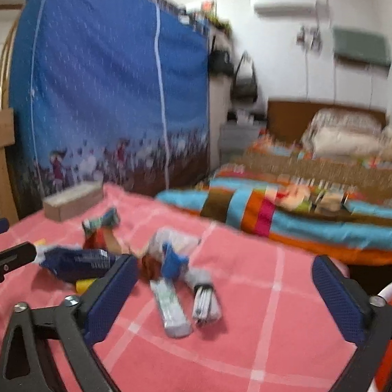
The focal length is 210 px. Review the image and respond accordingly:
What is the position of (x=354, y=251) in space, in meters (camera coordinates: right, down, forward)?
(0.391, 0.142, 0.411)

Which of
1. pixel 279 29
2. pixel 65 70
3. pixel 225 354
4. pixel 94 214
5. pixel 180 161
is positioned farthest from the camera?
pixel 279 29

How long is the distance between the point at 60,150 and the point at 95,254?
73.3 centimetres

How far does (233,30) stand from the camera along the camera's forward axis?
2.09m

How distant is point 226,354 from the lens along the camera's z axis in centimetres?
13.0

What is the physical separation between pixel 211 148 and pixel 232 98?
79.2 cm

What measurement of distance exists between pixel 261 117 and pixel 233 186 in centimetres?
171.5

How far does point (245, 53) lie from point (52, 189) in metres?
2.50

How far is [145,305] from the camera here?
175 millimetres

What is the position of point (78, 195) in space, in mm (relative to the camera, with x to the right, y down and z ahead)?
(-242, -1, 390)

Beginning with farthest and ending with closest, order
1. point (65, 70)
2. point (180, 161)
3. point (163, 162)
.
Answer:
point (180, 161), point (163, 162), point (65, 70)

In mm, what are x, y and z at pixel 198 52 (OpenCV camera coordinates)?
(-15, -1184, 1474)

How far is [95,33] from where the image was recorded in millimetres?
692

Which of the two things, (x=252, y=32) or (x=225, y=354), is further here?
(x=252, y=32)

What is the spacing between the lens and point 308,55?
1788mm

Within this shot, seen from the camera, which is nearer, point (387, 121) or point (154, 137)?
point (154, 137)

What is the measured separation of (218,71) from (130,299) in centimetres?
198.2

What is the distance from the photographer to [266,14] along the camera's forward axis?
5.942ft

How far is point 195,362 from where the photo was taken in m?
0.12

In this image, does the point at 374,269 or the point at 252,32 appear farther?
the point at 252,32

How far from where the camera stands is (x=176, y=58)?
1241mm

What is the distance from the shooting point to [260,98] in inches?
88.71

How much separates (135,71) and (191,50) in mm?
685
